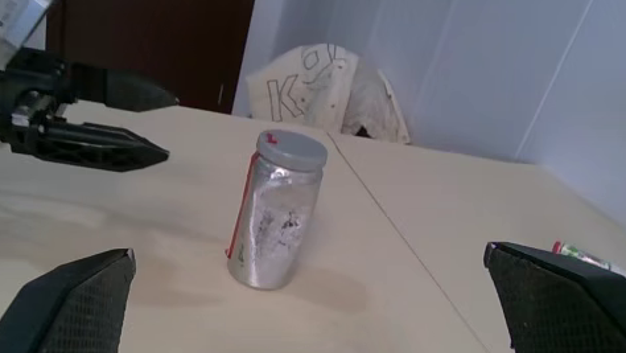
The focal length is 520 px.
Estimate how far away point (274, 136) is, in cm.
36.6
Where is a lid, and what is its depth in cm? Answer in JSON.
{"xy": [288, 150], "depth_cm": 35.3}
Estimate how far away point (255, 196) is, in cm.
36.3
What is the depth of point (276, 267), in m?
0.384
